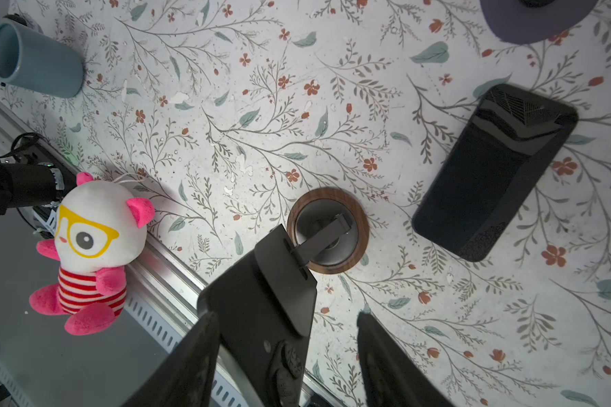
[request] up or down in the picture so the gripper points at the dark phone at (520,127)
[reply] Up.
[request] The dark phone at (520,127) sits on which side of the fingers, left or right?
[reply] Right.
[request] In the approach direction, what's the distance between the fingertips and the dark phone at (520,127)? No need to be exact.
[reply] Approx. 6 inches.
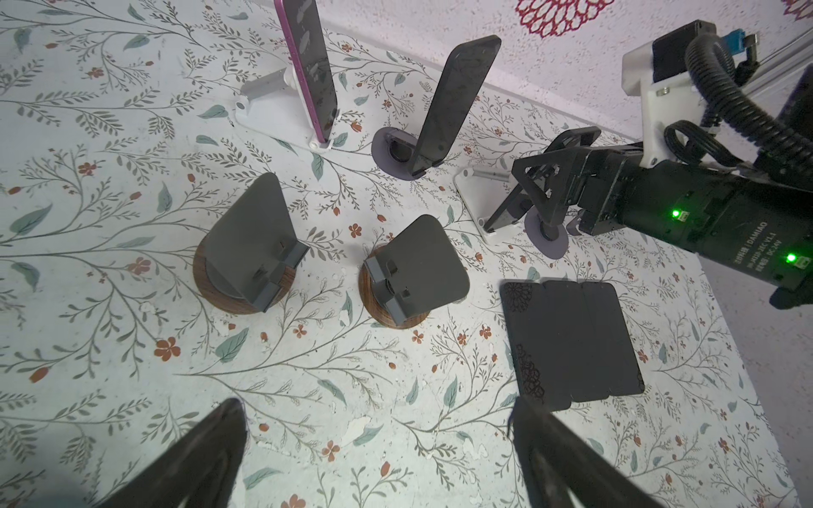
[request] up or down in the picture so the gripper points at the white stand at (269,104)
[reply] Up.
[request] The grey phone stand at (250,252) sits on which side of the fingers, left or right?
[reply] Left.
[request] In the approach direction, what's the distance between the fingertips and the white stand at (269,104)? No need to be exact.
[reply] Approx. 12 inches.
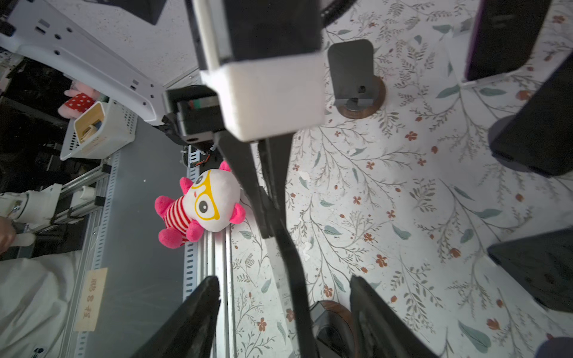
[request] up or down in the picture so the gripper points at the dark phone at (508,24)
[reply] Up.
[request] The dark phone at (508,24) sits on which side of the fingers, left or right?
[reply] Right.
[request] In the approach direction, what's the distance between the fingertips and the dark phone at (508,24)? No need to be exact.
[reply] Approx. 10 inches.
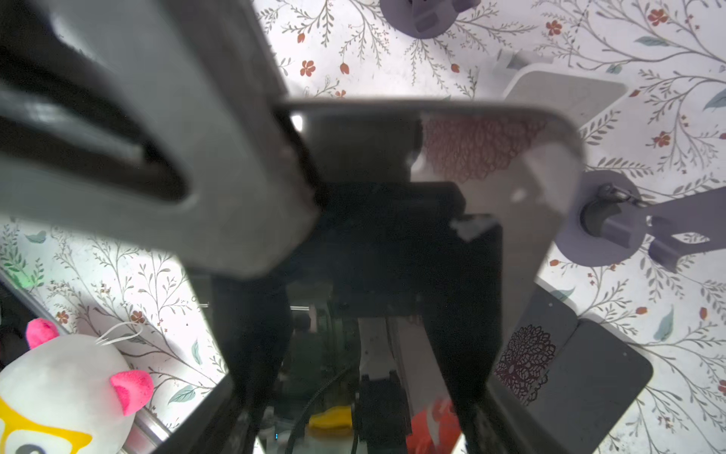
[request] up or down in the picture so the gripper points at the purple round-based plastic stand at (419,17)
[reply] Up.
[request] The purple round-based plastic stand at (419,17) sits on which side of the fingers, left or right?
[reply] Right.
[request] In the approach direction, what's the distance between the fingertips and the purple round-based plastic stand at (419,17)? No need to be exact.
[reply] Approx. 8 inches.
